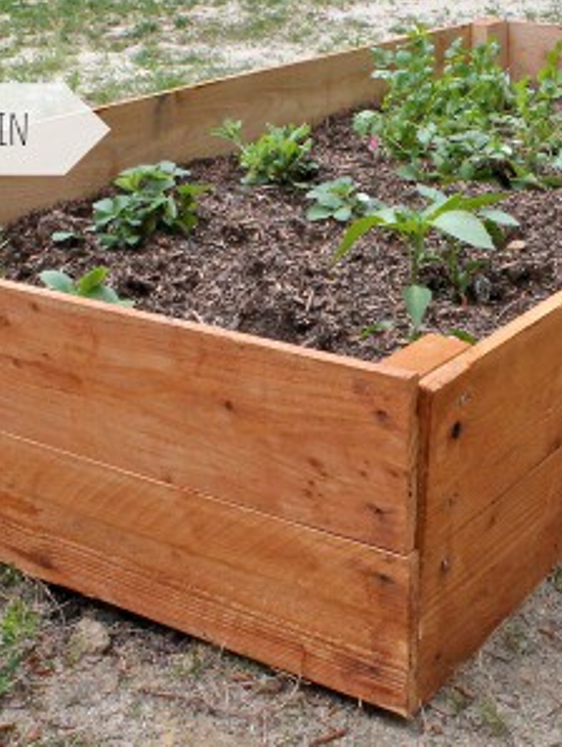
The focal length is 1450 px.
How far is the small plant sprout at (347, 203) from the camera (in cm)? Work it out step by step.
Opposite edges: (307, 203), (381, 203)
True size ≈ 17.6 cm
Size in the image = 381 - 307 = 74 px
Distance = focal length · true size / size in the image = 1450 · 17.6 / 74 = 344.9 cm
